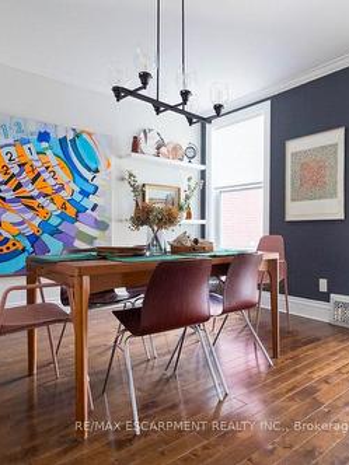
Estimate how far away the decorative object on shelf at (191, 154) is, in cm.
485.2
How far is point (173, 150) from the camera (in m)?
4.590
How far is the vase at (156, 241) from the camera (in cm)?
230.9
